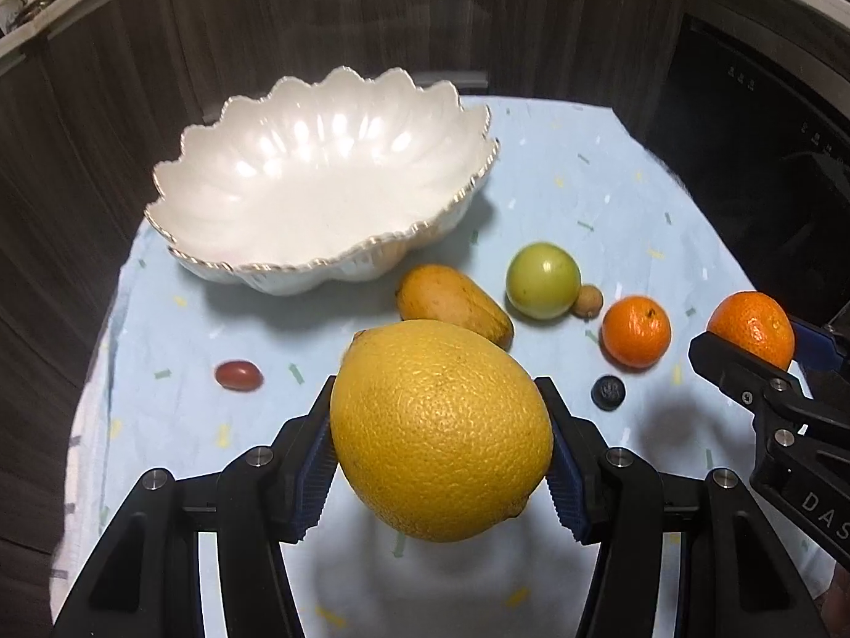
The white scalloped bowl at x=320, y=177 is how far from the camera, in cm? About 33.4 centimetres from the camera.
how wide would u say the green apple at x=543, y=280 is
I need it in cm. It measures about 4.9 centimetres.
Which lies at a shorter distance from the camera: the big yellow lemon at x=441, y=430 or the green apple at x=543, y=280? It looks like the big yellow lemon is nearer.
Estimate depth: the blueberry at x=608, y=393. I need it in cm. Depth: 20.1 centimetres.
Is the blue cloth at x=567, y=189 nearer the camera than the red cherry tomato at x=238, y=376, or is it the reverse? The red cherry tomato is nearer the lens.
